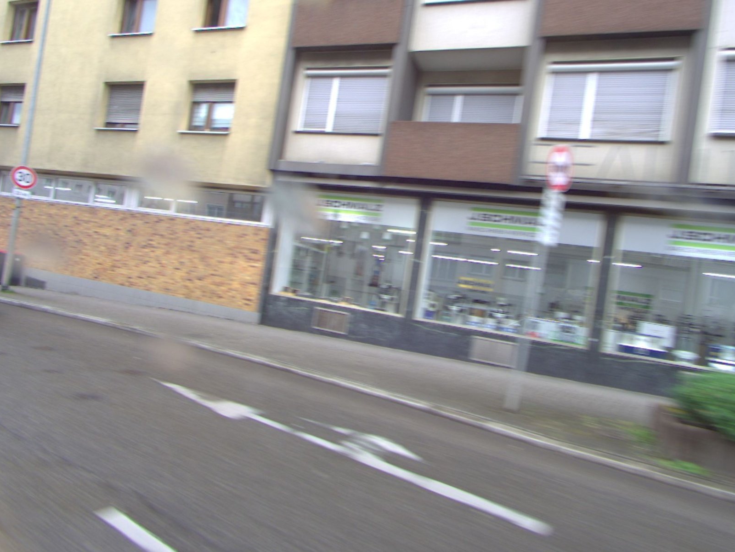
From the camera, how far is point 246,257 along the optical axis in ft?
40.0

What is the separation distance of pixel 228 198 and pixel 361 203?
4834 millimetres

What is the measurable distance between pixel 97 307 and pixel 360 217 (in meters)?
7.13

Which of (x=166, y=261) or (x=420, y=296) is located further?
(x=166, y=261)

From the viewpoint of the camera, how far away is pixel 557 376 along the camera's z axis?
8.86 metres

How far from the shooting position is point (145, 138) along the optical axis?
44.0 ft

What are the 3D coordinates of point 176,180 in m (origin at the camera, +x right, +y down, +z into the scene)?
(-5.17, -2.50, 12.79)

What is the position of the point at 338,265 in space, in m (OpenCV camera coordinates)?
(-0.98, -0.34, 15.83)

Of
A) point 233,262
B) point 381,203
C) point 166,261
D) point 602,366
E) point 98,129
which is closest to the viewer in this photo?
point 602,366

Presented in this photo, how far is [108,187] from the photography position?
15347mm

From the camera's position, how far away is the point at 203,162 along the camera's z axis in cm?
1244

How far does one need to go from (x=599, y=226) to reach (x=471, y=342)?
346 cm

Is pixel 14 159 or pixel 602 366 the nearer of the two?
pixel 602 366

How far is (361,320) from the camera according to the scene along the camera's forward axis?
34.9 ft

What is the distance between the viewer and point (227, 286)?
1235 centimetres

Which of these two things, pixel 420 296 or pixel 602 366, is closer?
pixel 602 366

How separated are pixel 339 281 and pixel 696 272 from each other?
34.8ft

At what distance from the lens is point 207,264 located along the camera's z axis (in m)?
12.7

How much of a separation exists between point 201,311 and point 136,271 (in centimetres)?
268

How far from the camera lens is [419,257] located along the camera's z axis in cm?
1022

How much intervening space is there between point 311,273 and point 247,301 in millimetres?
2639

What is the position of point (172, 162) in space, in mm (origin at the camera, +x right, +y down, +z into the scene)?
(-5342, -2981, 12937)

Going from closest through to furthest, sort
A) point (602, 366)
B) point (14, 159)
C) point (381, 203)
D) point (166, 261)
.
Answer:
point (602, 366)
point (381, 203)
point (166, 261)
point (14, 159)
